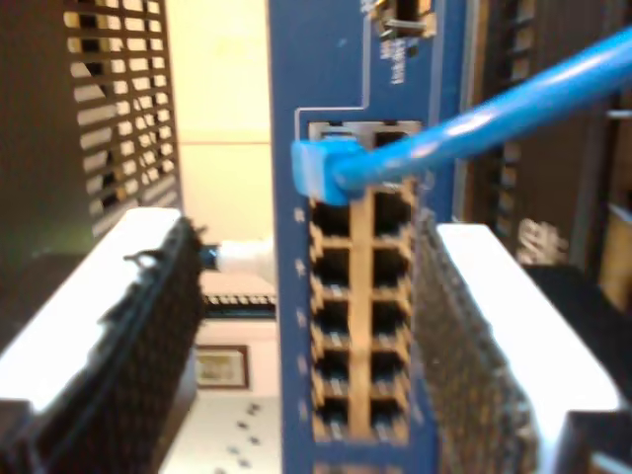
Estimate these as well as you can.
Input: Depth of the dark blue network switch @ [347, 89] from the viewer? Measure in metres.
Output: 0.148 m
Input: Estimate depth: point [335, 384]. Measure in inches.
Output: 6.8 in
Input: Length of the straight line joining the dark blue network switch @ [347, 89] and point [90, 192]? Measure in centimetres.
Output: 29.0 cm
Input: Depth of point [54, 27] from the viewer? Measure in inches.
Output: 13.7 in
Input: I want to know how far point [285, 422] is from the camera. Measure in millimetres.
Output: 179 mm
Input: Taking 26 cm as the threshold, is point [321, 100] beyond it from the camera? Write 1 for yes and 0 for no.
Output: 0
